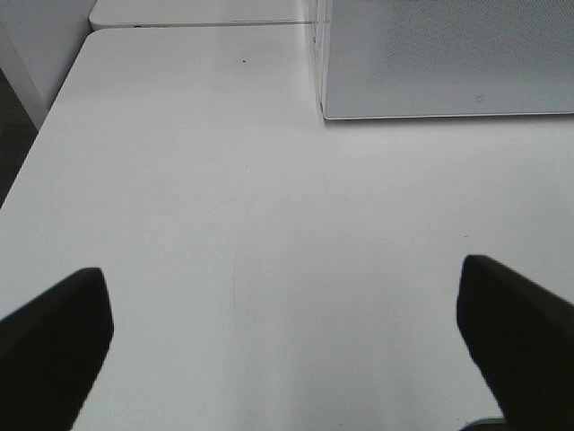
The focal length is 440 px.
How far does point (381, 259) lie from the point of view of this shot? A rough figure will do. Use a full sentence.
In this image, the depth of point (381, 259) is roughly 42 centimeters.
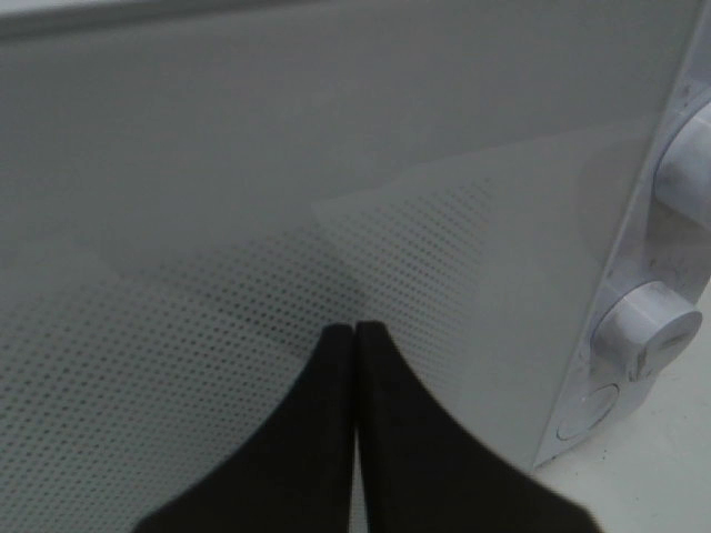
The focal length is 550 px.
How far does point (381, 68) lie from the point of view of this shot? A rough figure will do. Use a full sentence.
In this image, the depth of point (381, 68) is roughly 10 centimeters.
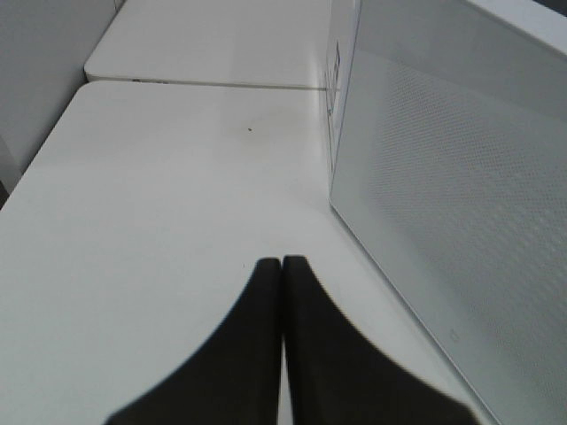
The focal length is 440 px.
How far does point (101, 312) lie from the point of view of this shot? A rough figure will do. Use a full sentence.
In this image, the depth of point (101, 312) is roughly 37 centimeters.
